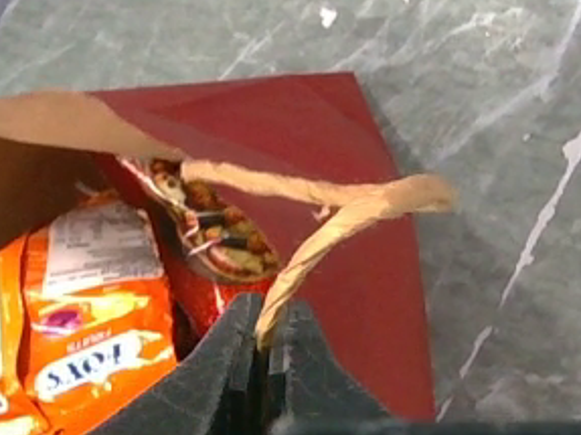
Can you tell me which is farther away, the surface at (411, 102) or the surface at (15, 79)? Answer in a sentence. That's the surface at (15, 79).
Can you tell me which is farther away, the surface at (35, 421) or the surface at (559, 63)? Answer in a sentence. That's the surface at (559, 63).
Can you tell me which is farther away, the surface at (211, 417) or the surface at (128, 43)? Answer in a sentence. That's the surface at (128, 43).
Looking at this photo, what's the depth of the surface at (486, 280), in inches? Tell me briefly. Roughly 16.0 in from the viewpoint.
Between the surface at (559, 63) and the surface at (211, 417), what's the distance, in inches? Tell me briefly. Roughly 14.3 in in a straight line.
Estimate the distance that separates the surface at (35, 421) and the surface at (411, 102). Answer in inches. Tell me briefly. Straight line: 10.3 in.
